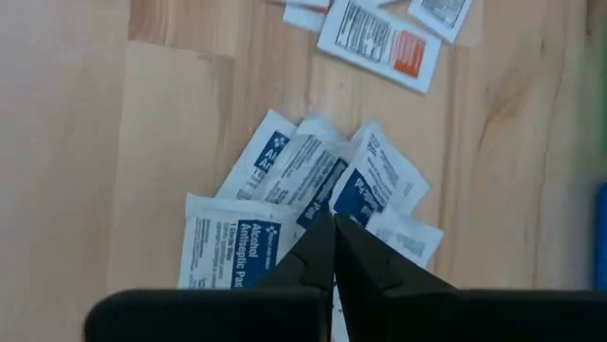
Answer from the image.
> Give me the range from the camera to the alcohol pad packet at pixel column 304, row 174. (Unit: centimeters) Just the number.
14.0
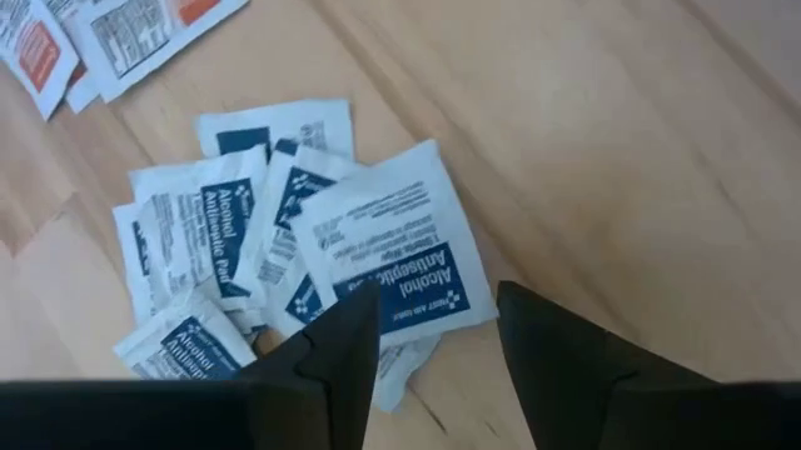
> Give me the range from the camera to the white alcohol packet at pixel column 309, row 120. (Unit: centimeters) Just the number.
12.2
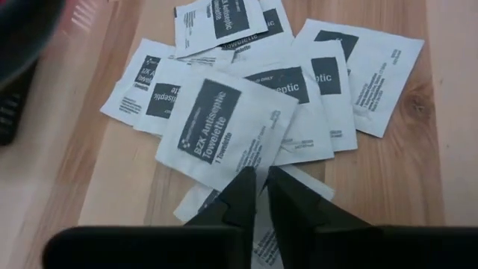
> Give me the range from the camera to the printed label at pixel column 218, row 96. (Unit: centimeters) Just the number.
12.7
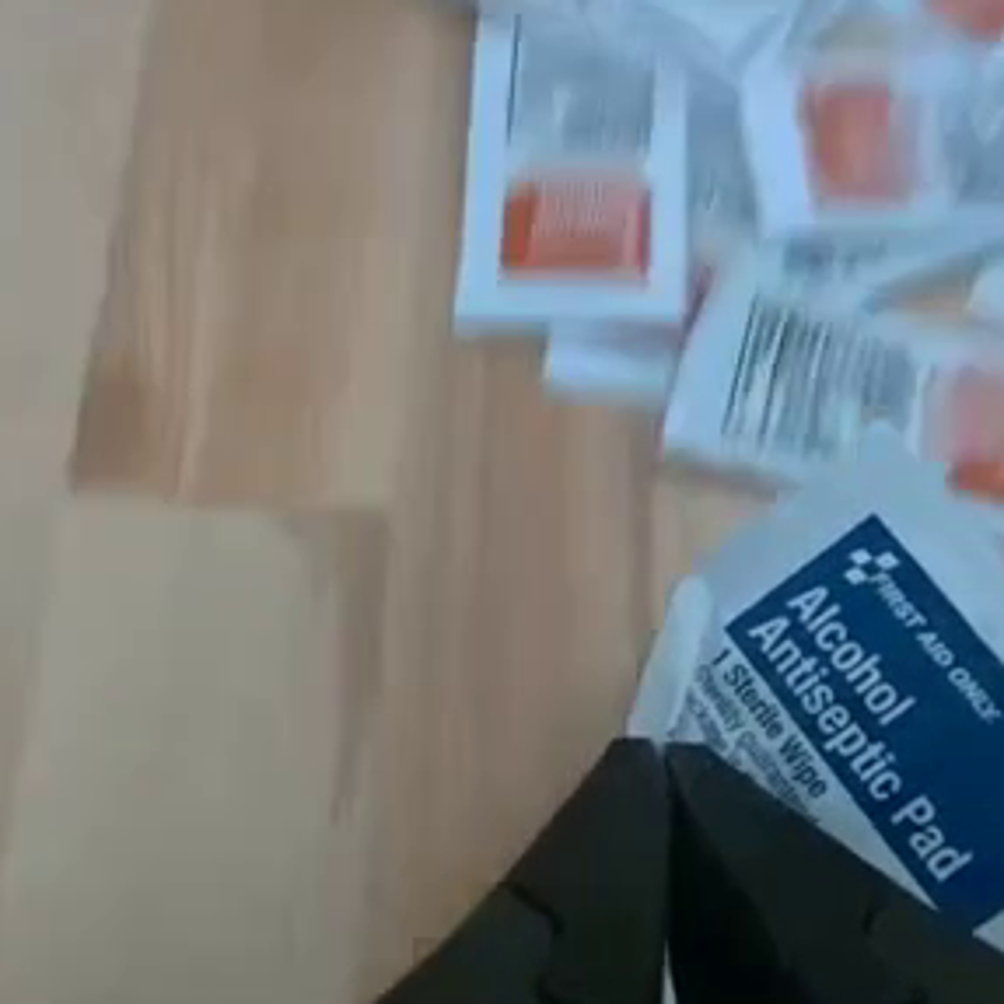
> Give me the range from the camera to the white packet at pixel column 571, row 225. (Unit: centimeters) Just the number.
16.7
